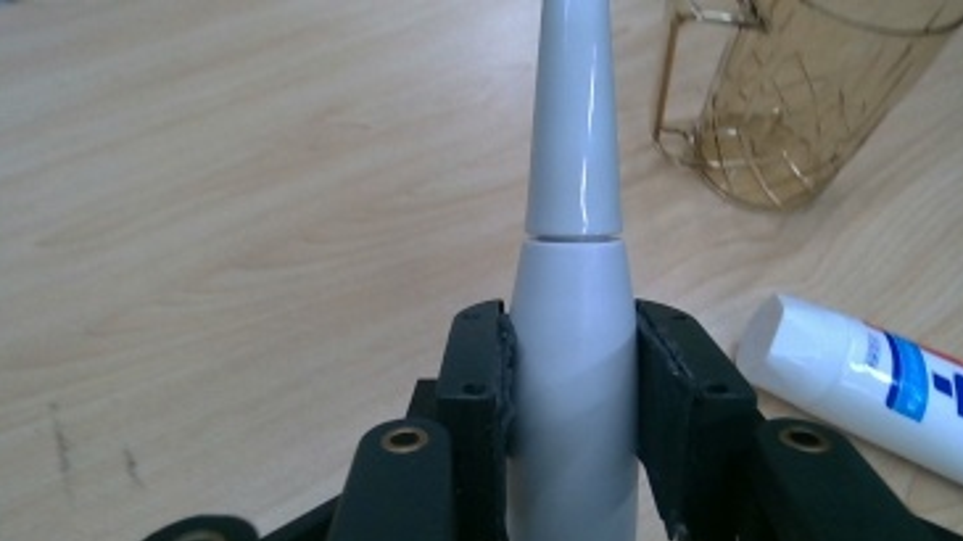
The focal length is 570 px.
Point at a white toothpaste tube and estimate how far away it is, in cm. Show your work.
Location: (927, 405)
Edges: (894, 452), (934, 351)
Size in pixels = sqrt((934 - 894)^2 + (452 - 351)^2) = 109 px
Real size ≈ 4.0 cm
Distance from the camera = focal length * real size / size in pixels = 570 * 4.0 / 109 = 20.9 cm
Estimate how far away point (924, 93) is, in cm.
32.9
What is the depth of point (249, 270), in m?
0.25
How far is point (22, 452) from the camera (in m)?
0.21
